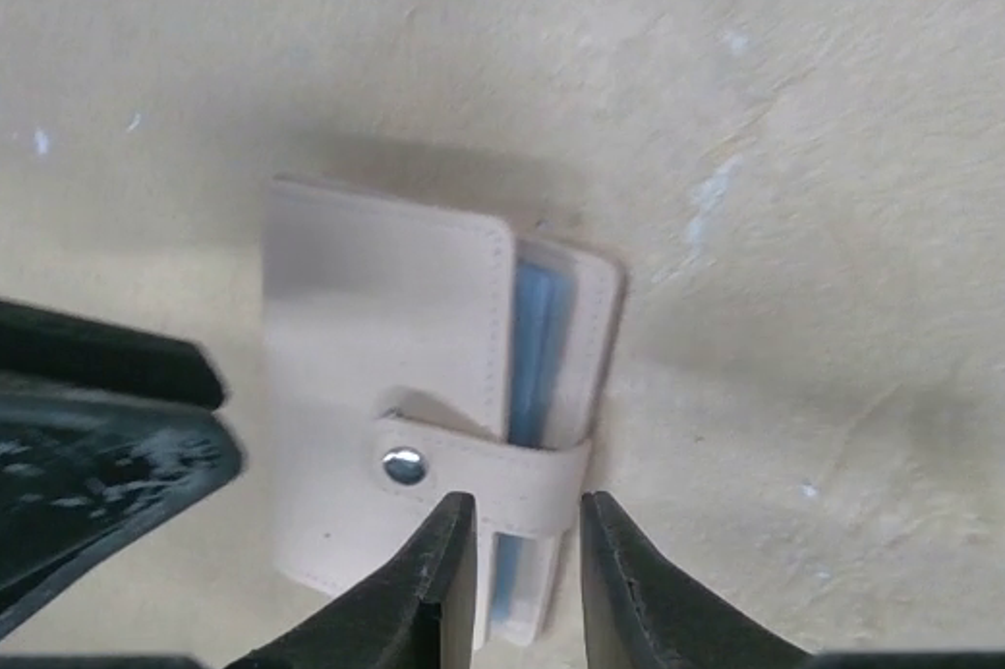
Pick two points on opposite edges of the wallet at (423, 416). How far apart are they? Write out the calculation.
Real span: about 8.1 cm
Opposite edges: (266, 385), (590, 450)
Span in pixels = sqrt((590 - 266)^2 + (450 - 385)^2) = 330 px
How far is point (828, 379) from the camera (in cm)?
16.8
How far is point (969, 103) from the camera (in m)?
0.142
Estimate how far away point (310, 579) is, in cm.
22.8
